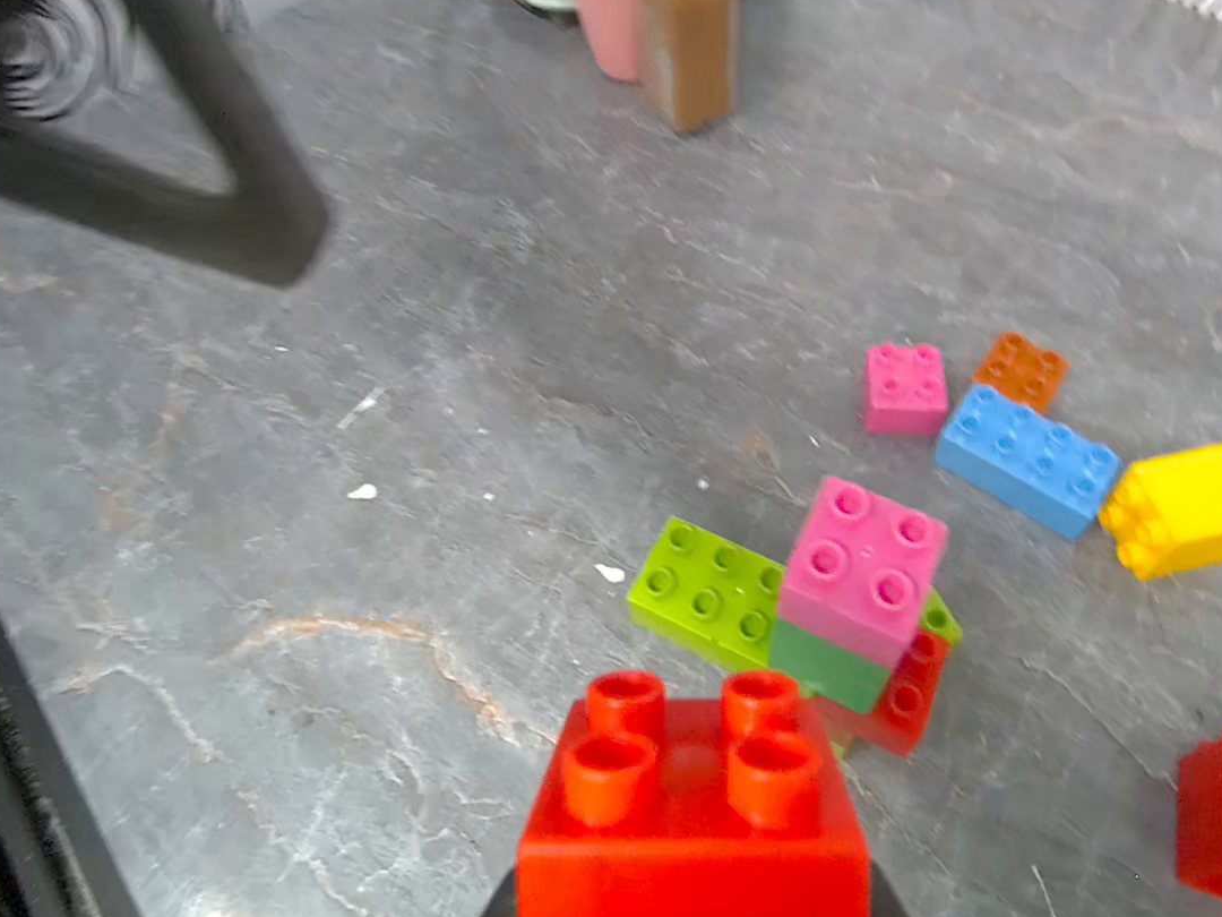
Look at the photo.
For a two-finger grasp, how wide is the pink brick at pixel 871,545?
31 millimetres
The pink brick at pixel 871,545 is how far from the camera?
183 millimetres
